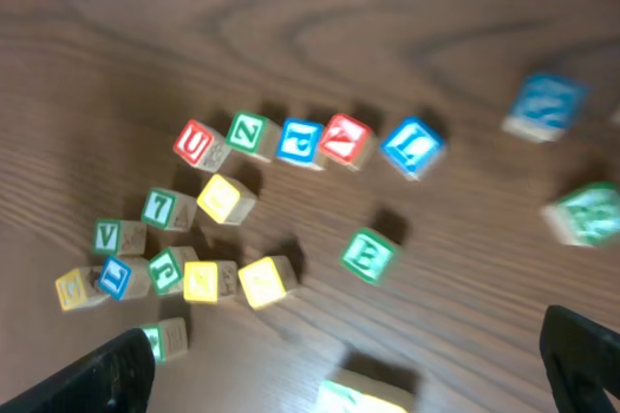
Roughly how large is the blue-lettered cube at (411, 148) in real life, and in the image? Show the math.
Physical span ≈ 3.5 cm
Edge pixels: (394, 166), (431, 129)
Span in the image = sqrt((431 - 394)^2 + (166 - 129)^2) = 52 px
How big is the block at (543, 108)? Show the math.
Physical span ≈ 4.3 cm
Edge pixels: (528, 140), (559, 78)
Span in the image = sqrt((559 - 528)^2 + (140 - 78)^2) = 69 px
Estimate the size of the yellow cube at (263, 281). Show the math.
Physical span ≈ 4.0 cm
Edge pixels: (245, 291), (292, 268)
Span in the image = sqrt((292 - 245)^2 + (291 - 268)^2) = 52 px
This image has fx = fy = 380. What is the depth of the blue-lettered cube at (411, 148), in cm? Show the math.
Distance = focal length * physical span / span in the image = 380 * 3.5 / 52 = 25.6 cm
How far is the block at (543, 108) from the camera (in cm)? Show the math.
Distance = focal length * physical span / span in the image = 380 * 4.3 / 69 = 23.7 cm
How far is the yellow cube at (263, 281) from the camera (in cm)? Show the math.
Distance = focal length * physical span / span in the image = 380 * 4.0 / 52 = 29.2 cm
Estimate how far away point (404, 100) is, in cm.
29.7
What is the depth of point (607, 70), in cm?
25.8
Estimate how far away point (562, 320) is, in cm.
8.6
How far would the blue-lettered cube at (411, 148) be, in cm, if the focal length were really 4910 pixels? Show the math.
Distance = focal length * physical span / span in the image = 4910 * 3.5 / 52 = 330.5 cm
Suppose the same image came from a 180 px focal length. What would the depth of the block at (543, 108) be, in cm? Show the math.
Distance = focal length * physical span / span in the image = 180 * 4.3 / 69 = 11.2 cm
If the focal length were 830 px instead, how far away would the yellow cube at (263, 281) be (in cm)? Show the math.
Distance = focal length * physical span / span in the image = 830 * 4.0 / 52 = 63.8 cm
